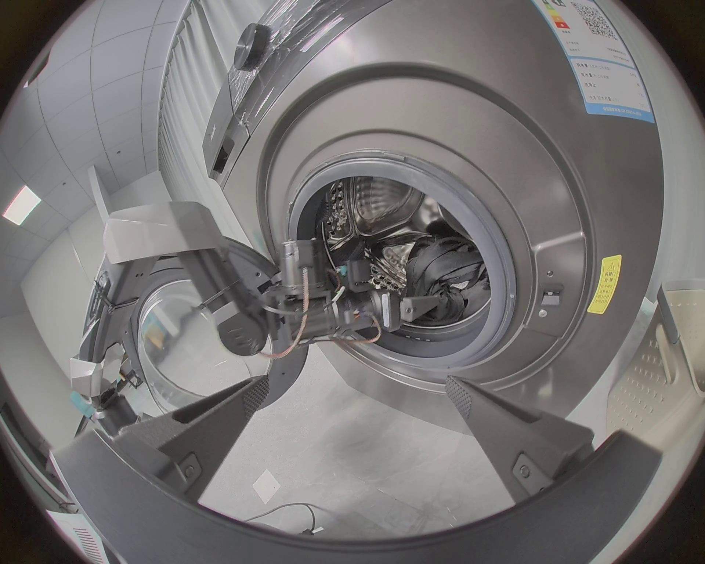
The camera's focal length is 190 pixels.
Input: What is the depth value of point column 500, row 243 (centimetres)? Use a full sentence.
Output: The camera is separated from point column 500, row 243 by 12.6 centimetres.
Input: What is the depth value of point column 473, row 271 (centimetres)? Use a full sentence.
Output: The camera is separated from point column 473, row 271 by 27.9 centimetres.
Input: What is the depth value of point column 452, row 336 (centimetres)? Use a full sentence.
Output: The camera is separated from point column 452, row 336 by 28.5 centimetres.
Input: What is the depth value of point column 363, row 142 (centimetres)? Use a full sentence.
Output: The camera is separated from point column 363, row 142 by 14.5 centimetres.
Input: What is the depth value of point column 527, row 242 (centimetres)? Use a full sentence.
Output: The camera is separated from point column 527, row 242 by 11.5 centimetres.
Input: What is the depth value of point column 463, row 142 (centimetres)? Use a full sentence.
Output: The camera is separated from point column 463, row 142 by 10.3 centimetres.
